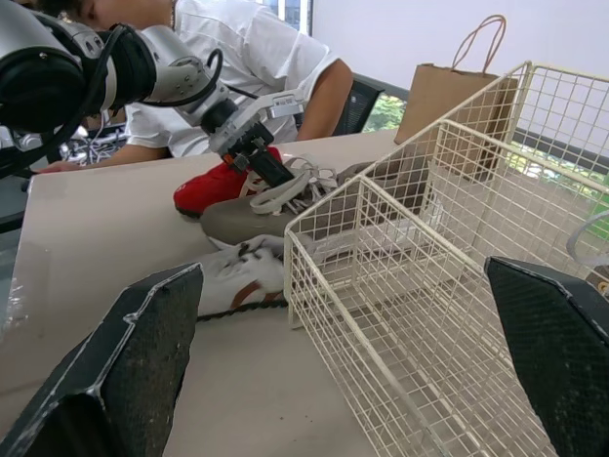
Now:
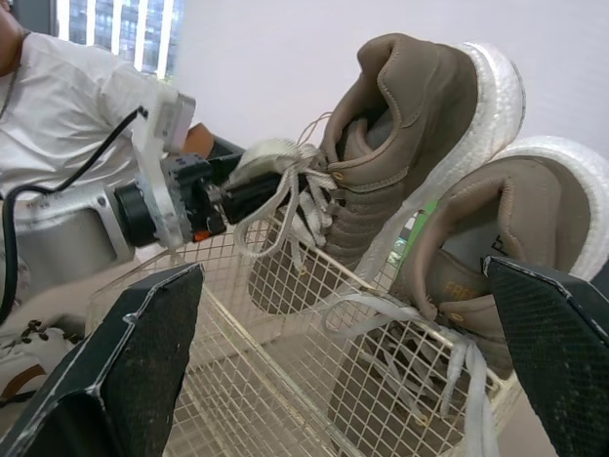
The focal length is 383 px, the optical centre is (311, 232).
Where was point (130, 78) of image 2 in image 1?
[269, 23]
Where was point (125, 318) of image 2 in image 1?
on the gripper
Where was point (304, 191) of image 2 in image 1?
moved
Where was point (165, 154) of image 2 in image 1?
moved
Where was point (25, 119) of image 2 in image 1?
hidden
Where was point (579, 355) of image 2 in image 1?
on the gripper
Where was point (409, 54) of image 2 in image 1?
out of view
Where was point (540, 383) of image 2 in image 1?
on the gripper
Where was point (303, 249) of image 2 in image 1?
moved
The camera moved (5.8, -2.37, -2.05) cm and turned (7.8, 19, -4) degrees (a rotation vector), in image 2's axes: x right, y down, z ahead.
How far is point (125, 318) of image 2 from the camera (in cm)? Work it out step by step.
Same point in image 1: it moves with the camera, so can't triangulate
Estimated depth ≈ 6.8 cm
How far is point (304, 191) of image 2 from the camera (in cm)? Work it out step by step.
Same point in image 1: it moved, so can't triangulate
Estimated depth ≈ 27.0 cm
